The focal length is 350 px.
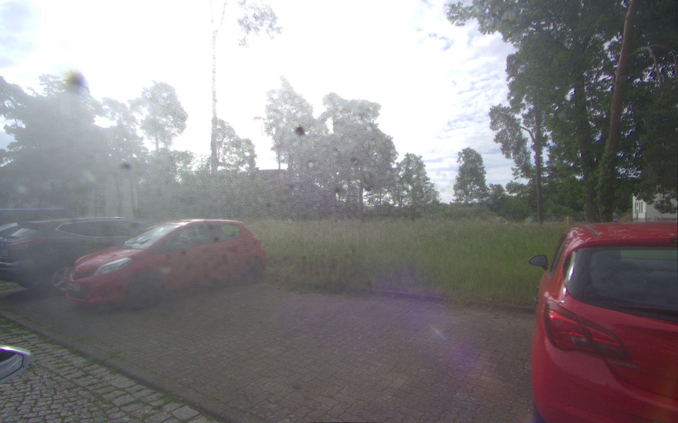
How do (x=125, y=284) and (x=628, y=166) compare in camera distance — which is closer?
(x=125, y=284)

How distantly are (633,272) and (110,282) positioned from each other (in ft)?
21.6

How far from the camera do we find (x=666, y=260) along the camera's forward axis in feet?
6.57

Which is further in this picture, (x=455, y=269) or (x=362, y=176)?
(x=362, y=176)

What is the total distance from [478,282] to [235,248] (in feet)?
16.6

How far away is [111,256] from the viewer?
601 centimetres

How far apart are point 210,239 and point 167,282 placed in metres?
1.21

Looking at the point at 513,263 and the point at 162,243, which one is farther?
the point at 513,263

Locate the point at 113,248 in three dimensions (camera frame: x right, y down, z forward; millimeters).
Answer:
(-4297, 561, 6585)

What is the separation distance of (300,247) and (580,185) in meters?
21.2

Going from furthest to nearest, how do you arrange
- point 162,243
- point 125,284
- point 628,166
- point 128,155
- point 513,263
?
point 128,155
point 628,166
point 513,263
point 162,243
point 125,284

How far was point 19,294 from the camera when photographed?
291 inches

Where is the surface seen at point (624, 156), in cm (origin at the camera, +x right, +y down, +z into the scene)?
(1691, -352, 2057)

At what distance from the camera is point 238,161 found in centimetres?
7149

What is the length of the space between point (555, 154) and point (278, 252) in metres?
22.8

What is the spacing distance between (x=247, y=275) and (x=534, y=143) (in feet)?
132

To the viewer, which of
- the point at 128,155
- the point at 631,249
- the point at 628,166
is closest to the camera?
the point at 631,249

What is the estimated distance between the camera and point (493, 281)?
248 inches

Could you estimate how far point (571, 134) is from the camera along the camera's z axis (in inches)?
935

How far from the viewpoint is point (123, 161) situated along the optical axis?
73.1 meters

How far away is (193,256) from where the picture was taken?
6.80m

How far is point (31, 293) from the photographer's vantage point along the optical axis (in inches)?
295

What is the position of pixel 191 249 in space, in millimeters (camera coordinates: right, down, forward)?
(-2912, 584, 6806)
